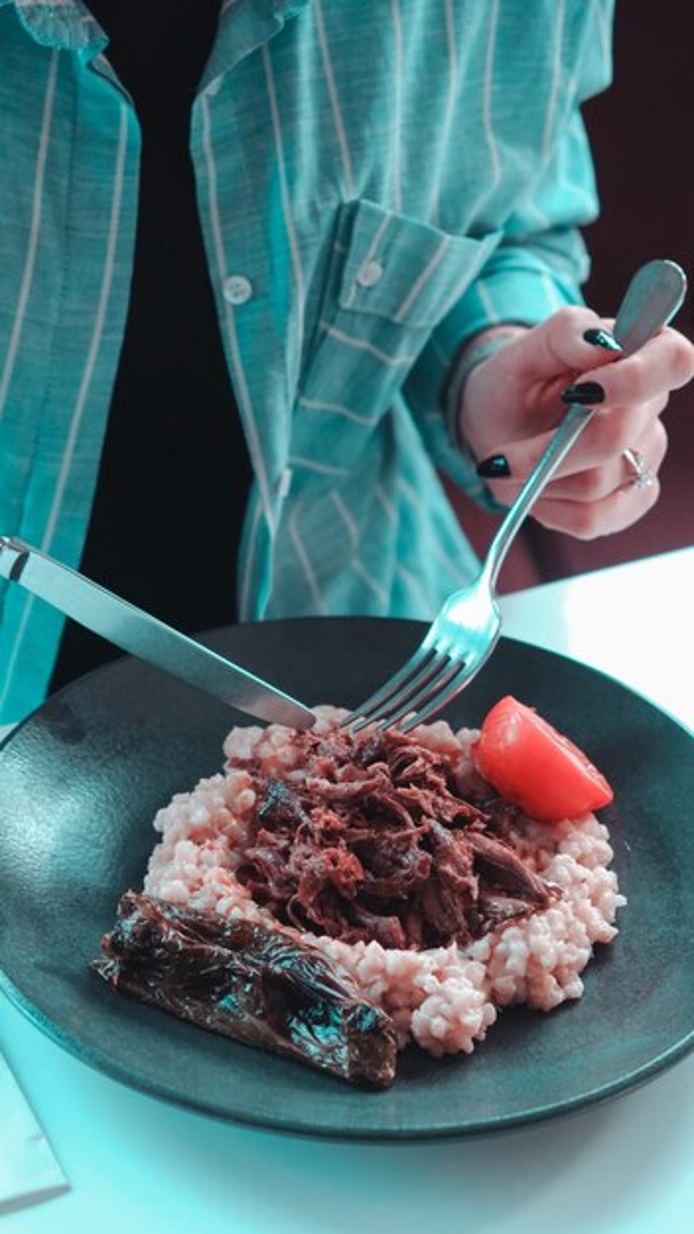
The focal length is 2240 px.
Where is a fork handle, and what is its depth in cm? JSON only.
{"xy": [629, 332], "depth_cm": 83.4}
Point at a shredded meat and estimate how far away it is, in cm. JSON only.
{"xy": [385, 848], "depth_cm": 71.6}
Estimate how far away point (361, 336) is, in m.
0.964
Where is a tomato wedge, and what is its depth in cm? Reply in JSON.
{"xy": [537, 765], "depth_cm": 73.3}
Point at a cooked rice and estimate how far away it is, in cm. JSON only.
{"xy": [405, 976], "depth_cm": 66.6}
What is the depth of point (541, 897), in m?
0.701
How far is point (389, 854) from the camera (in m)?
0.715
